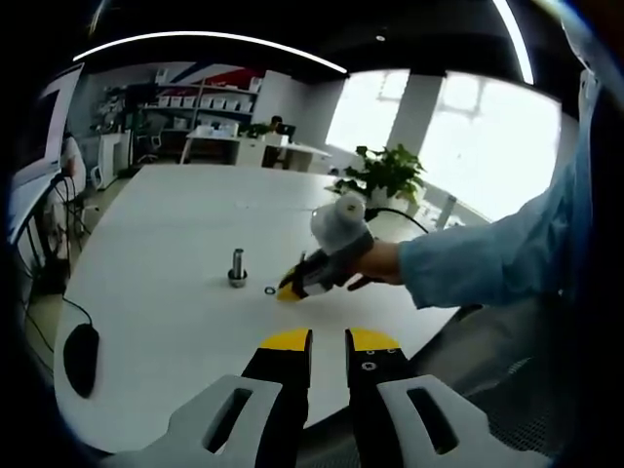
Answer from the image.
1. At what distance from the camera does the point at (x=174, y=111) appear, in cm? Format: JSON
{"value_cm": 329.4}
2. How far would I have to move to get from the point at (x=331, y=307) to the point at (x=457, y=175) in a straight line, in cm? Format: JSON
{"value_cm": 252.5}
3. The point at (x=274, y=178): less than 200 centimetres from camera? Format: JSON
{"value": true}
